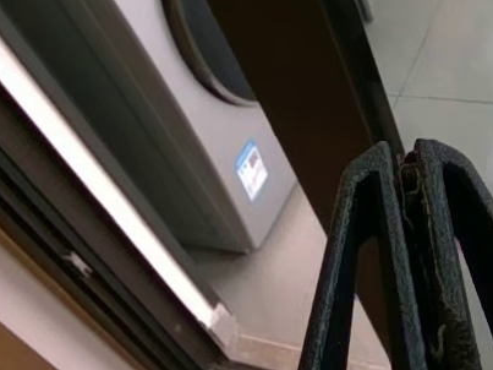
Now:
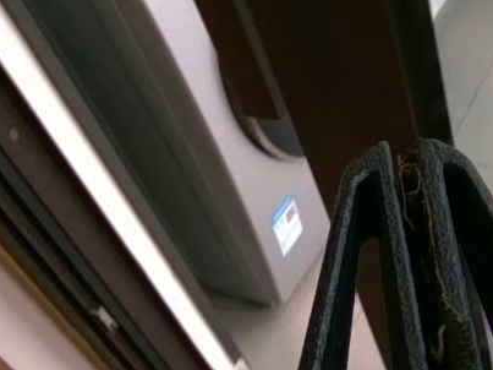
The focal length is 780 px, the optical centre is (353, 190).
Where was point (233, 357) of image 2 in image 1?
[211, 301]
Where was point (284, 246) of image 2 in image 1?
[251, 192]
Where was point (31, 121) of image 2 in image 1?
out of view
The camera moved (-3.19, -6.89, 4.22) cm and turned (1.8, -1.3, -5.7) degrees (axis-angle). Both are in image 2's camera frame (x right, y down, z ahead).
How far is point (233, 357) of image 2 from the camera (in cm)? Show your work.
In image 1: (211, 301)
Lens distortion: small
Without the rotation = (211, 301) rotated by (-1.8, 1.3, 5.7) degrees = (217, 312)
Parallax in y = 312 - 357 = -45 px
Pixels from centre = 312 - 190 = 122 px
Depth = (focal length * move down - pixels from centre * move ahead) / parallax = (780 * (-6.89) - 122 * 4.22) / (-45) = (-5374.2 - 514.84) / (-45) = -5889.04 / (-45) = 130.9 cm
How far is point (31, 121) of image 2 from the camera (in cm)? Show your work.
In image 1: out of view, so can't triangulate
Depth ≈ 85.2 cm
